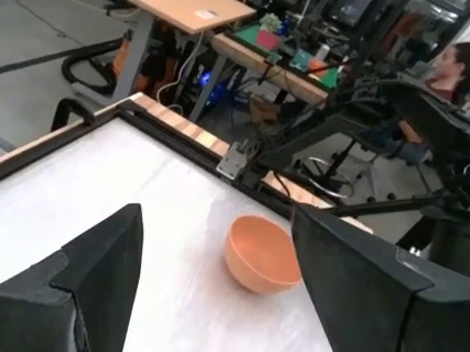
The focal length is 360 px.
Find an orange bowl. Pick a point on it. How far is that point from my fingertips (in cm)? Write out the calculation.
Where the fingertips would meet: pixel (217, 222), depth ≈ 11.0 cm
Orange bowl: pixel (261, 259), depth ≈ 67.5 cm
Ahead = object depth − fingertip depth = 67.5 − 11.0 = 56.5 cm
Right of the fingertips ≈ 13.5 cm
Down from the fingertips ≈ 16.9 cm
Distance = √(ahead² + right² + down²) = √(56.5² + 13.5² + 16.9²) = 60.5 cm
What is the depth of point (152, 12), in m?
2.191
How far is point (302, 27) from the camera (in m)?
2.751
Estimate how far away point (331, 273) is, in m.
0.083
